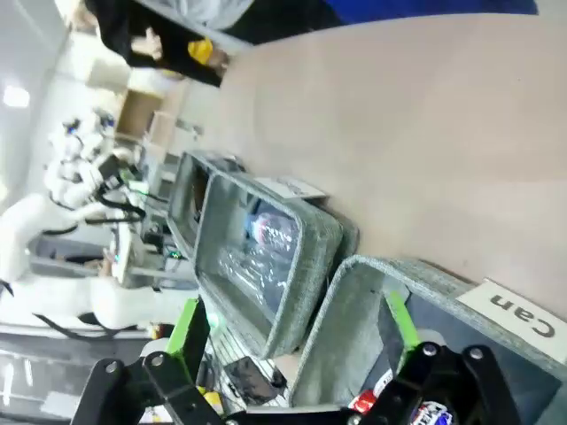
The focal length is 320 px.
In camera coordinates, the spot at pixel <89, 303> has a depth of 777 millimeters.
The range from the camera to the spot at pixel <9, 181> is 3327 millimeters.
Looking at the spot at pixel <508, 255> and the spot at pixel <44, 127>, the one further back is the spot at pixel <44, 127>.
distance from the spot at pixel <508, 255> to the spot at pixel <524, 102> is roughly 161 millimeters
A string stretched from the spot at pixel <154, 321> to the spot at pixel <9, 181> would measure 4379 millimeters.
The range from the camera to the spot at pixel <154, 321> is 875 millimeters.
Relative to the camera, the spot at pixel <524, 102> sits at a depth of 251 millimeters.
